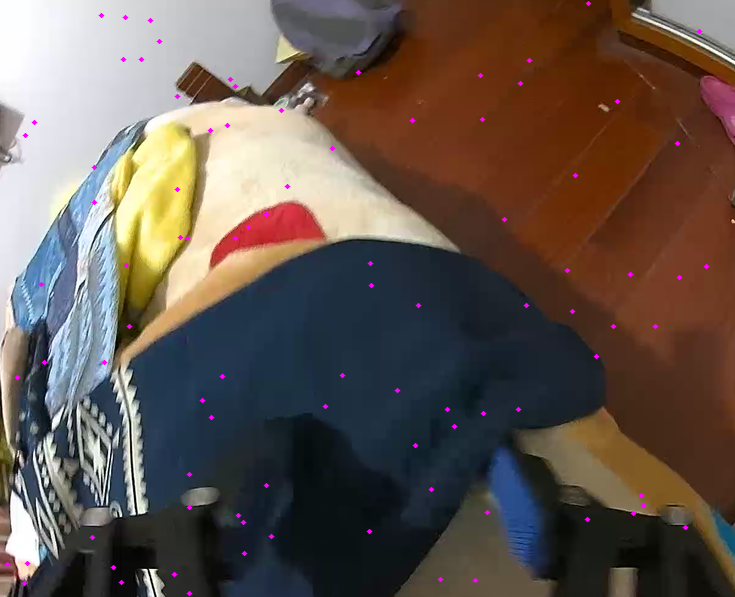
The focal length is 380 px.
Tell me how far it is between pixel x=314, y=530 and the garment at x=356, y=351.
It's about 5.9 cm.
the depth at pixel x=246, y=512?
Close to 6.8 cm.
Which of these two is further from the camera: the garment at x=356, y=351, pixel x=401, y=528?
The garment at x=356, y=351.
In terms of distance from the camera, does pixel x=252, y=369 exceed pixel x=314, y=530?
yep
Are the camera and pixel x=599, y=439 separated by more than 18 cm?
nope
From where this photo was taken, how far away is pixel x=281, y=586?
Its depth is about 8.5 cm.
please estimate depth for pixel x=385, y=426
I'd estimate 10.5 cm.
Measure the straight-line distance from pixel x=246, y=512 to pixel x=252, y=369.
roughly 6.4 cm
